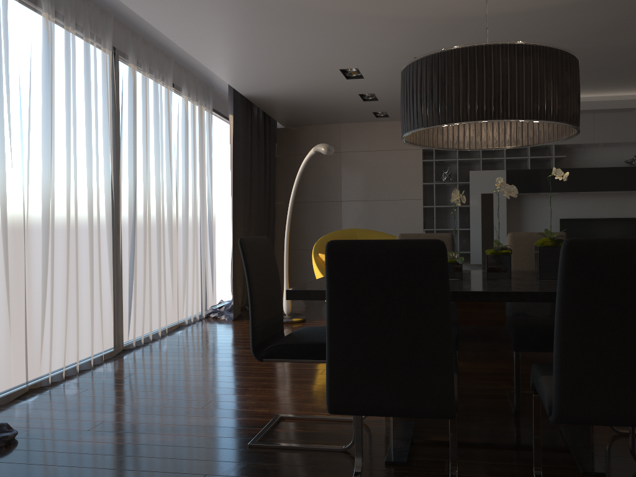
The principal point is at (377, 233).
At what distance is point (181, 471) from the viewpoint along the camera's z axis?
2.27 meters

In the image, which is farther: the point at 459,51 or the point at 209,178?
the point at 209,178

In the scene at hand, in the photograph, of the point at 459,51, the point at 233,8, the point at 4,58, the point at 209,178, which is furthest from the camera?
the point at 209,178

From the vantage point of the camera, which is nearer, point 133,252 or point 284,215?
point 133,252

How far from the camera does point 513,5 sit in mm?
3708

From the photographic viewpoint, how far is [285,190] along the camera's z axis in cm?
804

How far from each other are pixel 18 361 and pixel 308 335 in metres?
1.94

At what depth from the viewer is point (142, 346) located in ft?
15.6

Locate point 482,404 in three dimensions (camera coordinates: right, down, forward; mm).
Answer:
(475, 784, 2495)

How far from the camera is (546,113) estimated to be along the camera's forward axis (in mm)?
2160

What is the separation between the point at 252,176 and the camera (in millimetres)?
6905

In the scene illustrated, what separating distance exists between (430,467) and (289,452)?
2.10ft

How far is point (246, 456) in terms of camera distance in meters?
2.40

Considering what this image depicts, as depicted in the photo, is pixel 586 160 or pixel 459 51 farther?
pixel 586 160

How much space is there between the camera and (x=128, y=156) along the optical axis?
4541 mm

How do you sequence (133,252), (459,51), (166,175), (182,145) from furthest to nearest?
(182,145)
(166,175)
(133,252)
(459,51)

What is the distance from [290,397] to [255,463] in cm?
90

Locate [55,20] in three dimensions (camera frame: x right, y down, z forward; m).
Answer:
(-2.17, -1.43, 3.67)

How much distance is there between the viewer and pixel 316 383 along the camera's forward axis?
11.6 feet

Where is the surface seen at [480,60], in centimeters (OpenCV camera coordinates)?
(40, -67, 214)

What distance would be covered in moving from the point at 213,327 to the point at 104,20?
3015 mm

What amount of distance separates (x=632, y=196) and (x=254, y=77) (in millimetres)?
5292

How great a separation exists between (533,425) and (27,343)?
9.86 feet
